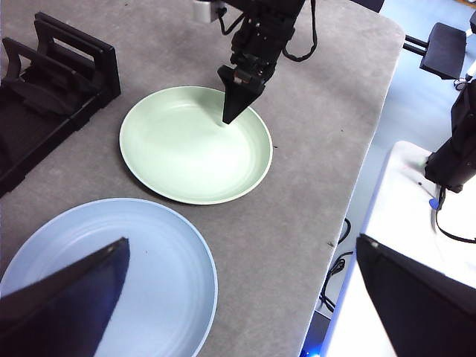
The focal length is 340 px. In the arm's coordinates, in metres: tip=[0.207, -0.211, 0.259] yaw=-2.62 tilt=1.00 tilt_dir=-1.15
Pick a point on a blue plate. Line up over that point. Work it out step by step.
Blue plate: at (149, 276)
Going straight down, the gripper lands at: (206, 356)
Gap right in the picture ≈ -0.030 m
Gap up in the picture ≈ -0.023 m (as if seen from straight overhead; perspective puts the point's pixel above the landing spot)
Picture right, in the arm's axes = (cos(yaw), sin(yaw)) = (cos(-2.62), sin(-2.62)) = (-0.867, -0.498)
Picture up, in the arm's axes = (-sin(yaw), cos(yaw)) = (0.498, -0.867)
Move = gap right · picture right + gap up · picture up = -0.030 · (-0.867, -0.498) + (-0.023) · (0.498, -0.867) = (0.015, 0.035) m
Goal = tip + move = (0.207, -0.211) + (0.015, 0.035) = (0.222, -0.176) m
Distance to move = √(0.015² + 0.035²) = 0.038 m
Lined up before the move (within 0.02 m)? 0.038 ≥ 0.02, so no
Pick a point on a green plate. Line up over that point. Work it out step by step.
Green plate: at (187, 149)
Going straight down, the gripper lands at: (206, 356)
Gap right in the picture ≈ -0.042 m
Gap up in the picture ≈ 0.250 m
Picture right, in the arm's axes = (cos(yaw), sin(yaw)) = (cos(-2.62), sin(-2.62)) = (-0.867, -0.498)
Picture up, in the arm's axes = (-sin(yaw), cos(yaw)) = (0.498, -0.867)
Move = gap right · picture right + gap up · picture up = -0.042 · (-0.867, -0.498) + 0.250 · (0.498, -0.867) = (0.161, -0.196) m
Goal = tip + move = (0.207, -0.211) + (0.161, -0.196) = (0.368, -0.407) m
Distance to move = √(0.161² + (-0.196)²) = 0.254 m
Lined up before the move (within 0.02 m)? 0.254 ≥ 0.02, so no
